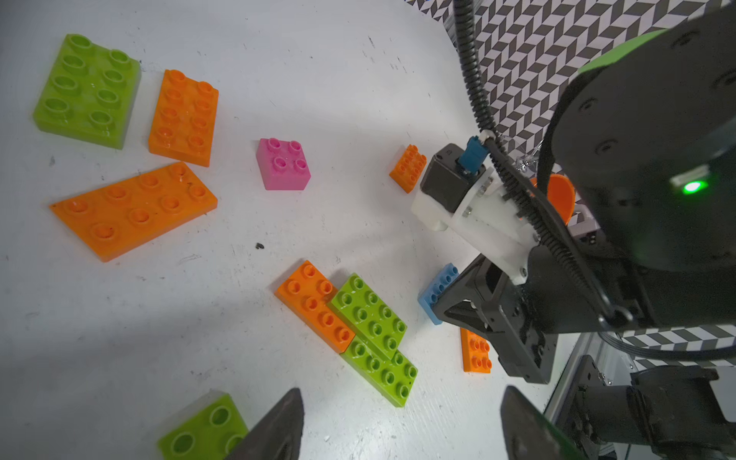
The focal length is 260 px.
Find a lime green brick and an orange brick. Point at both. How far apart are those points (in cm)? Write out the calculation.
Lime green brick: pixel (88, 94), depth ≈ 15.1 cm
Orange brick: pixel (119, 216), depth ≈ 14.0 cm
Offset across the image ≈ 7.3 cm
Depth offset = 15.1 − 14.0 = 1.1 cm
Straight-line distance = √(offset across the image² + depth offset²) = √(7.3² + 1.1²) = 7.4 cm
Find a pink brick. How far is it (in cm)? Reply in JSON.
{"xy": [282, 161], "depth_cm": 19.9}
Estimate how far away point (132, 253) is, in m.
0.145
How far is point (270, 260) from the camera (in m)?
0.189
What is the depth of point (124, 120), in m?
0.160
